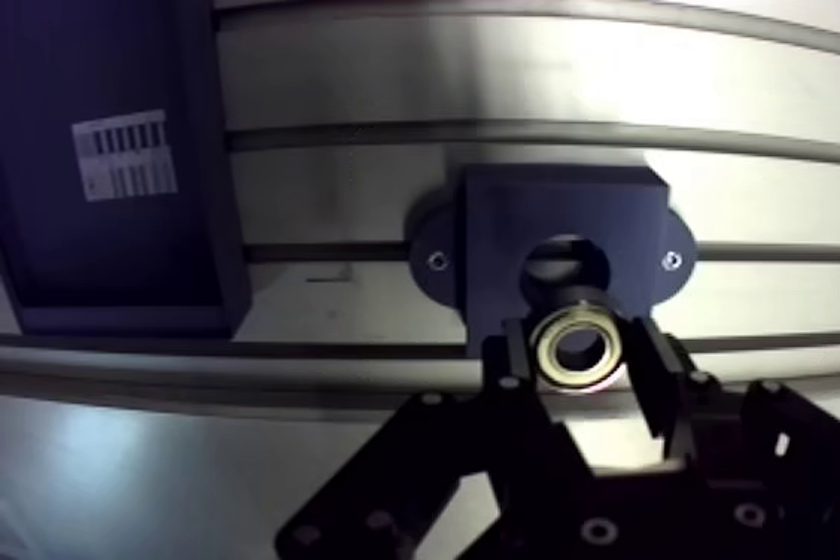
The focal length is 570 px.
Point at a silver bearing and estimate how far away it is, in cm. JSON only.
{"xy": [578, 370], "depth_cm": 17.9}
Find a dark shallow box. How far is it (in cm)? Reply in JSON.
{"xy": [122, 243], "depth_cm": 21.9}
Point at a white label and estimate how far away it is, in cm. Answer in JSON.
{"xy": [122, 148], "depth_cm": 20.0}
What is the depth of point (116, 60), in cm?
18.3
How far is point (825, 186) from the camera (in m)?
0.224
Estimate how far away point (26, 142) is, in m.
0.193
